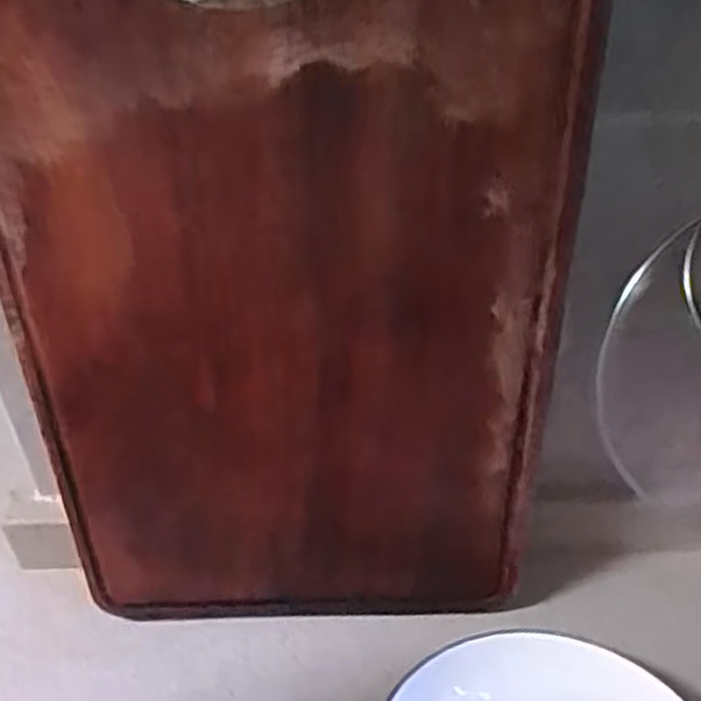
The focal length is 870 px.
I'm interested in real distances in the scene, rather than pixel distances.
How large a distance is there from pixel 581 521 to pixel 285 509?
213mm

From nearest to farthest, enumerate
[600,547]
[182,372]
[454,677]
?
[182,372]
[454,677]
[600,547]

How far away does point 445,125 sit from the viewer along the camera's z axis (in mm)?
360

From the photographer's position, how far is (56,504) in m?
0.555

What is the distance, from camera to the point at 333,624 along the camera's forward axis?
1.770 ft

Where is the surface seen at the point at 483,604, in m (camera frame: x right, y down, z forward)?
(0.082, 0.161, 0.538)

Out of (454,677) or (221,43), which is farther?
(454,677)

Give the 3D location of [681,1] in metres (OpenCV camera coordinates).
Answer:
(0.126, -0.132, 0.371)

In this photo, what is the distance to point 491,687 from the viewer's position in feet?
1.537

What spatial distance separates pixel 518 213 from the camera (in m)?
0.396

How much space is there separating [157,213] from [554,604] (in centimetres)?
35.5

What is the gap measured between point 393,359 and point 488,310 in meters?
0.050

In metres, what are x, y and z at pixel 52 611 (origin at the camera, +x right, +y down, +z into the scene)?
(-0.197, 0.174, 0.543)

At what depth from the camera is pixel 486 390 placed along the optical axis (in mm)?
447

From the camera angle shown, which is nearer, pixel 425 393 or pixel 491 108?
pixel 491 108

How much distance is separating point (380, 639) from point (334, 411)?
17.4cm

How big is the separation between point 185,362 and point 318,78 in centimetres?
14.9

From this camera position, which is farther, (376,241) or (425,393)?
(425,393)

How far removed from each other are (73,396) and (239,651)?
0.200m

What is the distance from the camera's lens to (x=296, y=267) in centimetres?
40.2

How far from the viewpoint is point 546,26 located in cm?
35.2

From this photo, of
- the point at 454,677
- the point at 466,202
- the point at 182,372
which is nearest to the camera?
the point at 466,202

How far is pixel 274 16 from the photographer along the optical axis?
0.343 m
